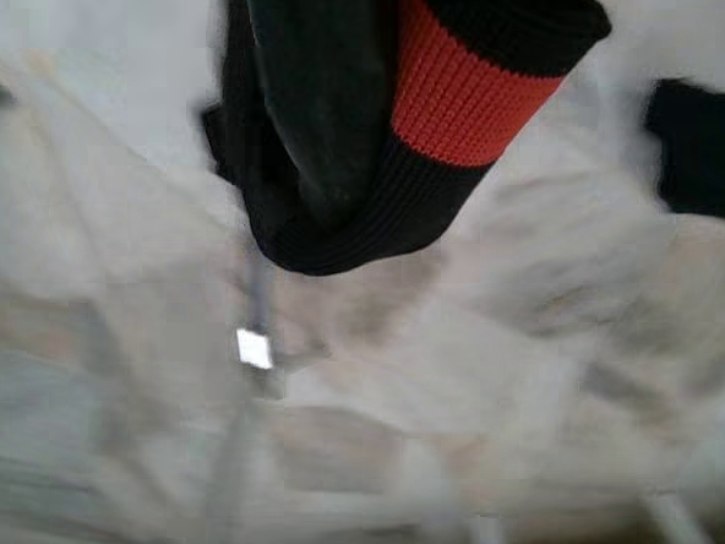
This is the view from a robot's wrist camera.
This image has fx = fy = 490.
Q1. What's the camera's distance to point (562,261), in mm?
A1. 809 mm

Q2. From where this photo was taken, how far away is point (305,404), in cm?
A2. 92.1 cm

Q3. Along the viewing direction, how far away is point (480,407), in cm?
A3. 93.4 cm

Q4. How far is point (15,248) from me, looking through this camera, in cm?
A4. 78.8 cm

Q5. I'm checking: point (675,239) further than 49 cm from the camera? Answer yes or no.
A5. yes

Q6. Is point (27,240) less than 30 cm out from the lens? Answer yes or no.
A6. no

